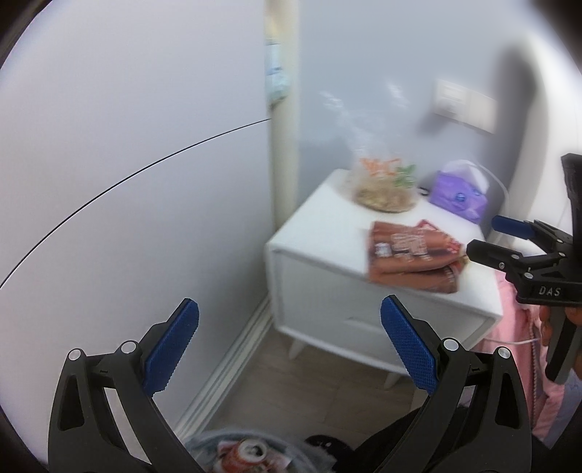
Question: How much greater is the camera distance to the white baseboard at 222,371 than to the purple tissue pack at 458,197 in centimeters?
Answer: 16.8

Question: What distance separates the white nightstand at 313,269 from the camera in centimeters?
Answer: 32.1

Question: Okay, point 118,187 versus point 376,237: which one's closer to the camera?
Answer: point 118,187

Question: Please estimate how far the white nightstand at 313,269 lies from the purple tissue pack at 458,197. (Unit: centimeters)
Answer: 35.9

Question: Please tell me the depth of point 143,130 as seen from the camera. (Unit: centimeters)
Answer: 21.9

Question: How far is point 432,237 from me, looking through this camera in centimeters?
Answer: 31.7

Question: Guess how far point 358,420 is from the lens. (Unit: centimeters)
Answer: 49.0

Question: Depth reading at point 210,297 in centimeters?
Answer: 45.7

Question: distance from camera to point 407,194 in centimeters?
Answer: 36.1

